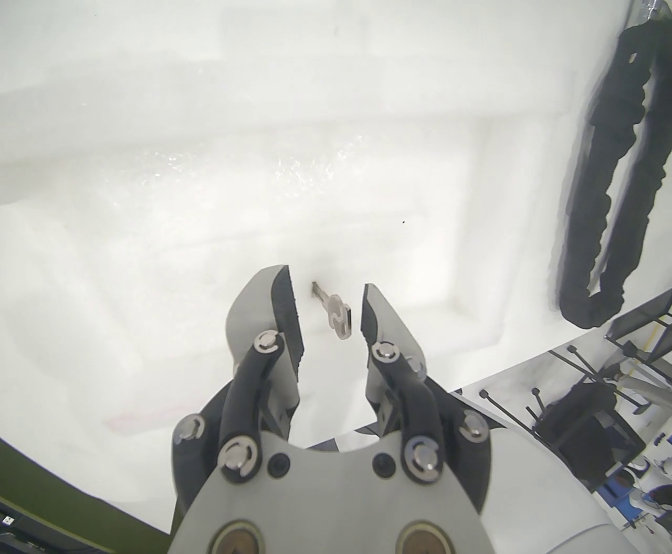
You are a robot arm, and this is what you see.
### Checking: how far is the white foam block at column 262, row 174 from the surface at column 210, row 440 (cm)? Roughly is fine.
12 cm.

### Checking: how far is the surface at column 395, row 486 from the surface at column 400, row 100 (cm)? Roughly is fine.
16 cm.

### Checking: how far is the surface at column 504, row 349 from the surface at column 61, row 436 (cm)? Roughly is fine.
41 cm.

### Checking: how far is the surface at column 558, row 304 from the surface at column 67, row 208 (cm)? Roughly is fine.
39 cm.

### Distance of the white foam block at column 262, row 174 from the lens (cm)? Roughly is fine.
13 cm.

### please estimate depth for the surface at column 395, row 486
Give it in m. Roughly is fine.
0.05 m.

